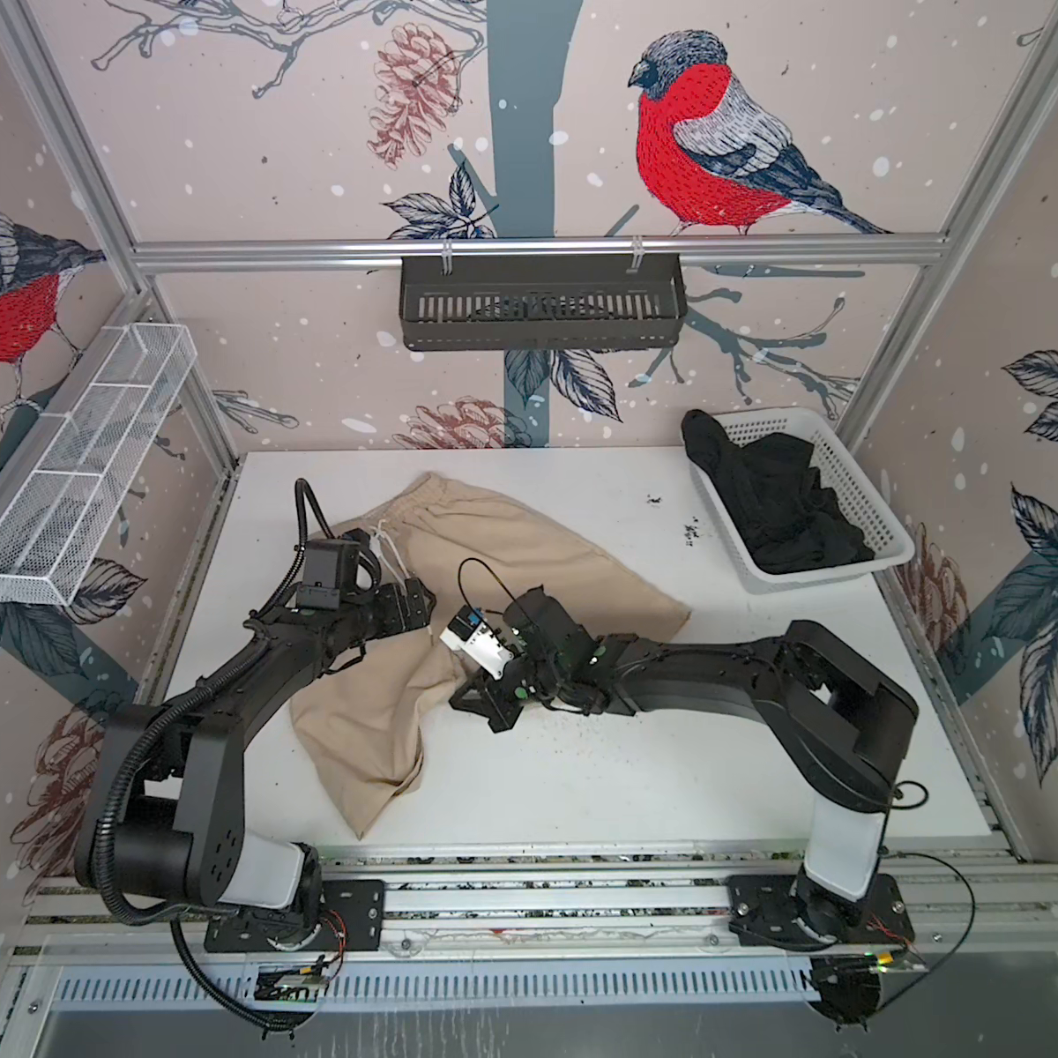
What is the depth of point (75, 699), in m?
0.848
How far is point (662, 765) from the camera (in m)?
0.862
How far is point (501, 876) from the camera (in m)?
0.771
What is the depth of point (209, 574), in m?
1.064
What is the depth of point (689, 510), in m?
1.138
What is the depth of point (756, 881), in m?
0.760
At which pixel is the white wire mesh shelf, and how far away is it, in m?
(93, 430), 0.827 m
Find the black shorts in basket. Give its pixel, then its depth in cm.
(771, 487), 110.0 cm
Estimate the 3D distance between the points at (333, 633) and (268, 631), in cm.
6.7
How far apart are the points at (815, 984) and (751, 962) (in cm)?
6.7
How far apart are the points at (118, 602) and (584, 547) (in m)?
0.719
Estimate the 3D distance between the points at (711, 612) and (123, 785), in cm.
82.8
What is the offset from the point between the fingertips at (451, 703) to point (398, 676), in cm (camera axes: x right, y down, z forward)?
-8.3, -1.6, 7.2
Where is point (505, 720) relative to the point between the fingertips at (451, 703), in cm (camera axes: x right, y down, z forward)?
7.0, -0.5, -8.6
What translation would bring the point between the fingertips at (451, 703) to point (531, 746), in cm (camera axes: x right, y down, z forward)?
10.6, 6.8, 3.1
